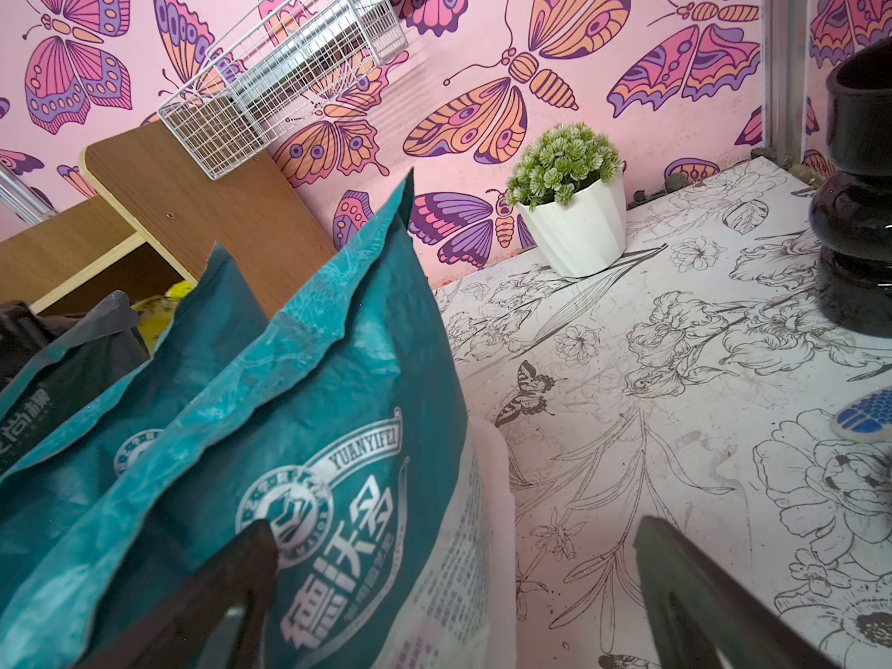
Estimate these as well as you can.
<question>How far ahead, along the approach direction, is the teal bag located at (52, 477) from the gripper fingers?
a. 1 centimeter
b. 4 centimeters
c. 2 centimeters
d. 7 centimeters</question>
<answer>b.</answer>
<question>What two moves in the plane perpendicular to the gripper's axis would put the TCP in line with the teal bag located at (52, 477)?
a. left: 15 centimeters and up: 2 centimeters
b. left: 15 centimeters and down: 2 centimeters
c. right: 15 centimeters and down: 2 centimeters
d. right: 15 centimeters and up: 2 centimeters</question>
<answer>b.</answer>
